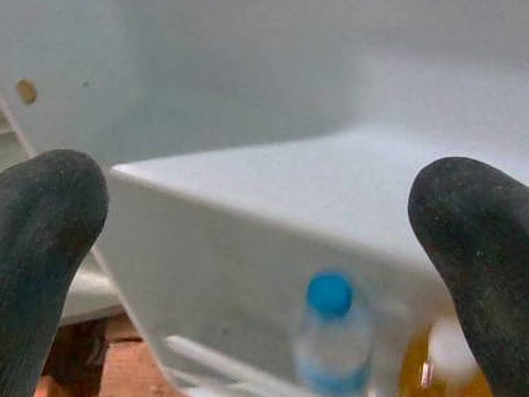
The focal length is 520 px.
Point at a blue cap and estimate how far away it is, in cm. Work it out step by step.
Pixel: (330, 290)
Edge pixels: (330, 272), (330, 318)
Size in pixels = 318 − 272 = 46 px
Actual size ≈ 3.4 cm
Depth = focal length × actual size / size in pixels = 520 × 3.4 / 46 = 38.4 cm
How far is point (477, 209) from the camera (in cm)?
8.2
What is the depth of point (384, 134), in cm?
28.4
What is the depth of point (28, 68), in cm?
28.0
